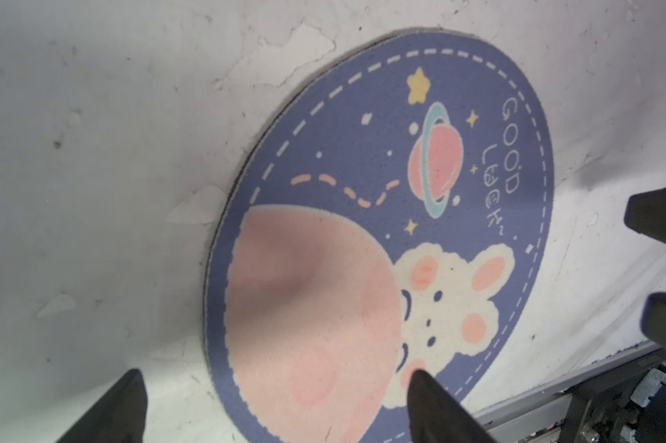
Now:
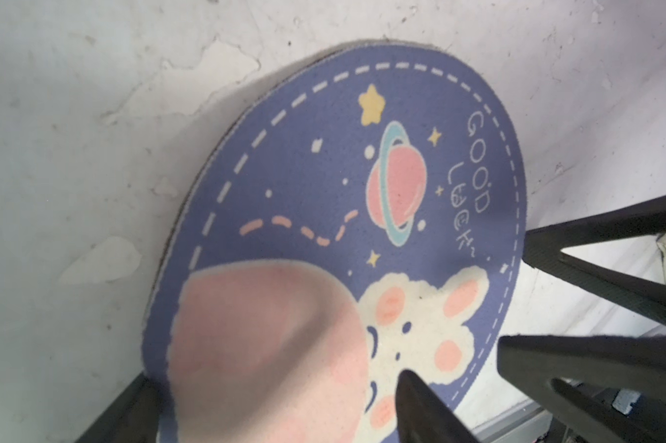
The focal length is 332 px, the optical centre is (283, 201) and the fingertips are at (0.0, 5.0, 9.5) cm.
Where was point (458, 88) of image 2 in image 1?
[495, 75]
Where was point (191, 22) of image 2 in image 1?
[285, 7]
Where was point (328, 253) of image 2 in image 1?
[368, 214]
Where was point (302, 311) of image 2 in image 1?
[338, 258]
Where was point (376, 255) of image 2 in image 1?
[414, 224]
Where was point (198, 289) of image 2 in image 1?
[254, 219]
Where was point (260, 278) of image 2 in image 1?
[303, 222]
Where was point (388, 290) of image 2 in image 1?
[423, 259]
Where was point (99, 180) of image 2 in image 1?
[203, 135]
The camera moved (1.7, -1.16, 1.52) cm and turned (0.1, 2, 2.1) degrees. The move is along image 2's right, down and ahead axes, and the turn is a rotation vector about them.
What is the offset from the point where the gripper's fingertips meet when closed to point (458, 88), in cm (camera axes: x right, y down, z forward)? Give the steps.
Same point in image 1: (495, 75)
Lens distortion: small
Without the rotation = (495, 75) rotated by (-0.1, -2, -2.1) degrees = (474, 71)
Parallax in y = 71 - 88 = -17 px
Pixels from centre = 71 - 201 = -130 px
Depth = (focal length × move down - pixels from centre × move ahead) / parallax = (332 × (-1.16) - (-130) × 1.52) / (-17) = (-385.12 - (-197.6)) / (-17) = -187.52 / (-17) = 11.0 cm
Right of the camera ≈ 5.8 cm
Down from the camera ≈ -3.5 cm
Offset = (right, down, depth) - fingertips = (5.8, -3.5, 11.0) - (0.0, 5.0, 9.5) = (5.8, -8.5, 1.5) cm
Between the fingers? no
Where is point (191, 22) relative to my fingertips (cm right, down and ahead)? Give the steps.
Same point in image 1: (285, 7)
Lens distortion: small
Without the rotation = (285, 7) rotated by (-0.1, -2, -2.1) degrees = (266, 8)
Parallax in x = 266 - 191 = 75 px
Pixels from centre = 266 - 283 = -17 px
Depth = (focal length × move right - pixels from centre × move ahead) / parallax = (332 × 1.7 - (-17) × 1.52) / 75 = (564.4 - (-25.84)) / 75 = 590.24 / 75 = 7.9 cm
Right of the camera ≈ -2.2 cm
Down from the camera ≈ -4.0 cm
Offset = (right, down, depth) - fingertips = (-2.2, -4.0, 7.9) - (0.0, 5.0, 9.5) = (-2.2, -9.0, -1.6) cm
Between the fingers? no
